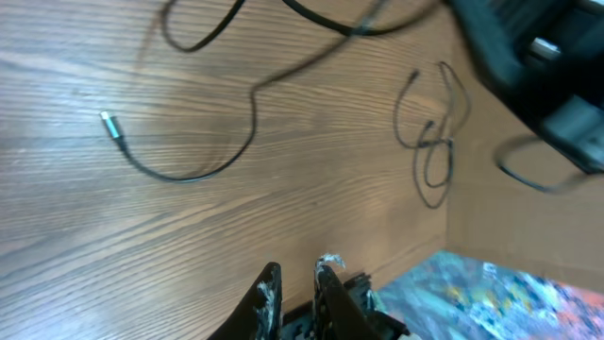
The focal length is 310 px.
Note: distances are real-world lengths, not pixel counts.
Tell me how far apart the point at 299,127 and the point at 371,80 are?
0.690ft

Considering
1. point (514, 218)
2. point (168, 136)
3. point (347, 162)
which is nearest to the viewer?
point (168, 136)

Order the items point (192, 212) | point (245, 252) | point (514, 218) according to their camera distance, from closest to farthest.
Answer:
1. point (192, 212)
2. point (245, 252)
3. point (514, 218)

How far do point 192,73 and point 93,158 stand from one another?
5.62 inches

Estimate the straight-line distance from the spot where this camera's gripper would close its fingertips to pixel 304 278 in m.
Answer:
0.452

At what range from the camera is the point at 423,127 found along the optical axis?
0.760 m

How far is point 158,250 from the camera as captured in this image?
1.168ft

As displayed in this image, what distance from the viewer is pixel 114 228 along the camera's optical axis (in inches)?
12.73

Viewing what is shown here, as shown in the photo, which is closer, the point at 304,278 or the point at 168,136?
the point at 168,136

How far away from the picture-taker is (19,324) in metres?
0.279

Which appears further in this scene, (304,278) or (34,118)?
(304,278)

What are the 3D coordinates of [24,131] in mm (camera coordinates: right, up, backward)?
(-248, 34, -270)

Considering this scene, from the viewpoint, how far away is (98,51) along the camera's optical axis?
0.302m

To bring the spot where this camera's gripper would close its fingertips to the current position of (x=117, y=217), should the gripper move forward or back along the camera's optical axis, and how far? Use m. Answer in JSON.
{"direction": "forward", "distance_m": 0.229}

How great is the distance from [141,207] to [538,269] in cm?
89.6

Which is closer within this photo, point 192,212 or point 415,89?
point 192,212

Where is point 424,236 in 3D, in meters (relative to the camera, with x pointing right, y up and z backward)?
(0.323, -0.176, -0.814)

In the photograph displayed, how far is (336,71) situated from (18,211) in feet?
1.503

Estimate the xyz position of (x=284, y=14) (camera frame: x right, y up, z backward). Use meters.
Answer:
(-0.027, 0.230, -0.451)

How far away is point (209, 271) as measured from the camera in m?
0.402

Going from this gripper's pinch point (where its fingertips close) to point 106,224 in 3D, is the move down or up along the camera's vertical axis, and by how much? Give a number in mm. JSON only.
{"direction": "down", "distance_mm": 23}

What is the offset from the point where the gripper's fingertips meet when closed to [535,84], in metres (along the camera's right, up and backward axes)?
(0.103, 0.071, -0.037)

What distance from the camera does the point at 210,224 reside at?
1.304ft

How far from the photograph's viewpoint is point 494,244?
82.3 cm

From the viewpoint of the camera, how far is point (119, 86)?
31.6 centimetres

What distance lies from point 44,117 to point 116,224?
0.122 m

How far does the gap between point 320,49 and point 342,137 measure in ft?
0.507
